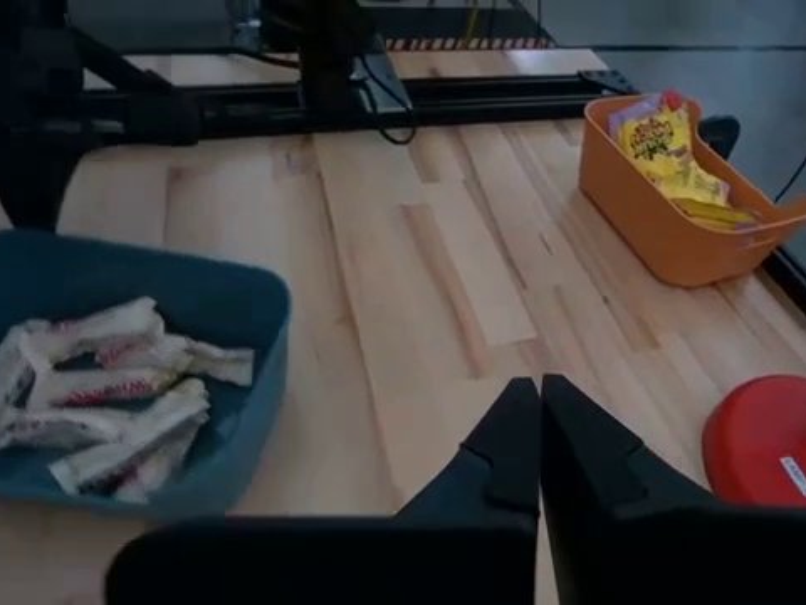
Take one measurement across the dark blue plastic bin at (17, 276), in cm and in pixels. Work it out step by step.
True span ≈ 15.1 cm
Edge pixels: (78, 506), (119, 245)
Apparent span = √((119 − 78)² + (506 − 245)²) = 264 px
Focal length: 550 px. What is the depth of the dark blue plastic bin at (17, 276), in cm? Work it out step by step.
Distance from the camera = focal length × true span ÷ apparent span = 550 × 15.1 ÷ 264 = 31.5 cm
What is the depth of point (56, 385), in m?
0.324
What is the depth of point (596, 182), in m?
0.532
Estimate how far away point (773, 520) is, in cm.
3.5
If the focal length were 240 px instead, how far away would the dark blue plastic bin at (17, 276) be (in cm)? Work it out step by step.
Distance from the camera = focal length × true span ÷ apparent span = 240 × 15.1 ÷ 264 = 13.7 cm
